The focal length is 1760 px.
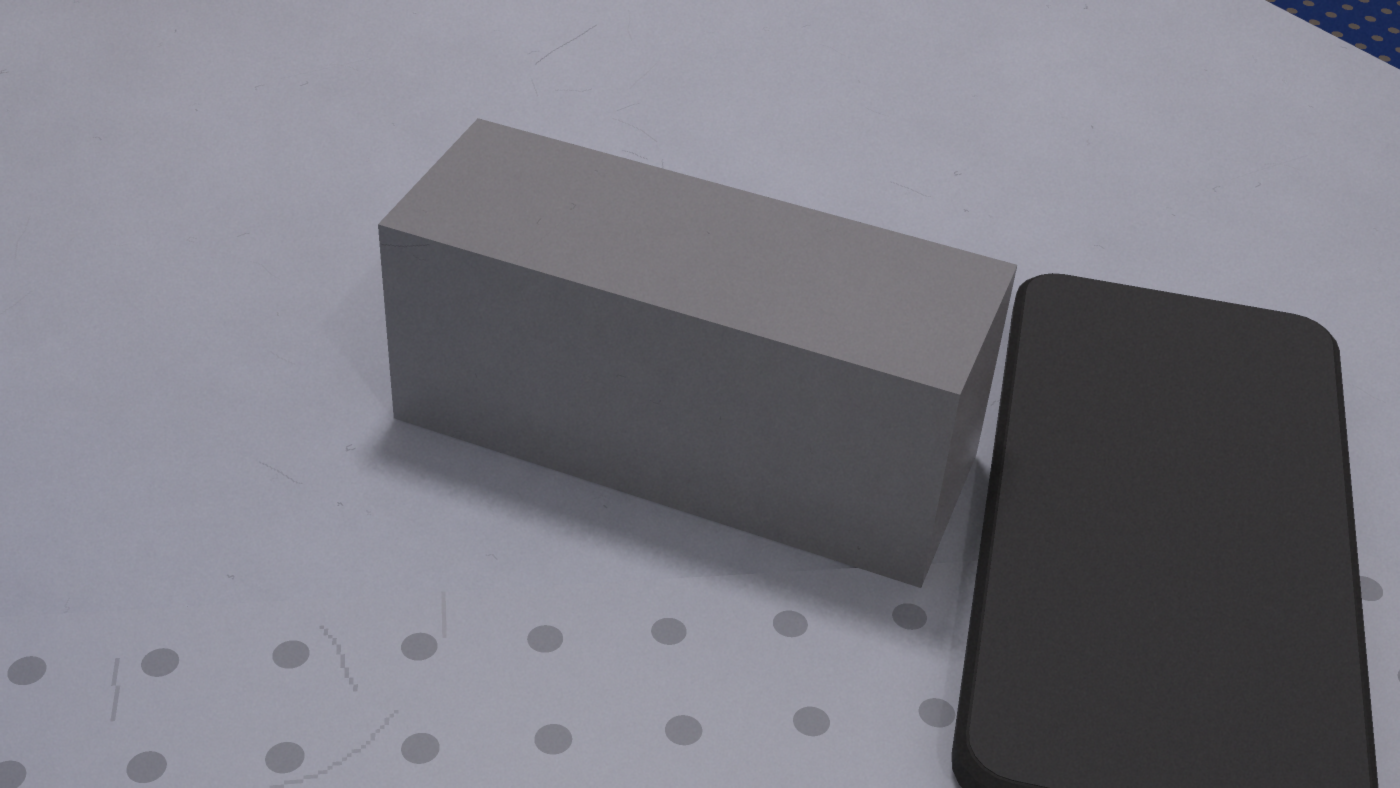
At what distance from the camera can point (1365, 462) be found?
0.366 meters

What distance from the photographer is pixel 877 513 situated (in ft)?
1.065

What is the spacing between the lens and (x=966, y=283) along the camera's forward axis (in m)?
0.324

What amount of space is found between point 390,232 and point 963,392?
0.110m

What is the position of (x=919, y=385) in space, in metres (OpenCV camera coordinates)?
(0.038, -0.001, 0.302)

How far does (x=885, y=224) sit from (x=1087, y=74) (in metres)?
0.096

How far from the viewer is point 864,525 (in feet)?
1.075

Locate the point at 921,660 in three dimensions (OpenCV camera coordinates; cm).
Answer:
(4.0, 4.8, 31.9)

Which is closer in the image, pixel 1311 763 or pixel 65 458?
pixel 1311 763

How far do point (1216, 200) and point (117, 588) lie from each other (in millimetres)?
273

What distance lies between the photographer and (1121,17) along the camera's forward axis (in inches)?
19.80

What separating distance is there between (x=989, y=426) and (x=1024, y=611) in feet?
0.196

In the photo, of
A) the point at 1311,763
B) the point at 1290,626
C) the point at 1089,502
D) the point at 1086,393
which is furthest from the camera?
the point at 1086,393

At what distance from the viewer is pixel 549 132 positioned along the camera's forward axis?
44.3 cm

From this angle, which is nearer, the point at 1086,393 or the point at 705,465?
the point at 705,465

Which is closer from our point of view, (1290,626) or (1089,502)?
(1290,626)

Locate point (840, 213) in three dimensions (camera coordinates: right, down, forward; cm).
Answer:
(3.4, -4.3, 42.3)

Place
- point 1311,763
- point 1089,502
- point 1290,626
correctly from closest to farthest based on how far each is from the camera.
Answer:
point 1311,763
point 1290,626
point 1089,502

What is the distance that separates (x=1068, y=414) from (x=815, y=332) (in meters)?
0.075

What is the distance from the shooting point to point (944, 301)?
31.9cm

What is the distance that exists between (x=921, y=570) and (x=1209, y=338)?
0.097m

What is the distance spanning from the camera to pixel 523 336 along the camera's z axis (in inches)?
13.04

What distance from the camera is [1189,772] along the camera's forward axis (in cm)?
29.3
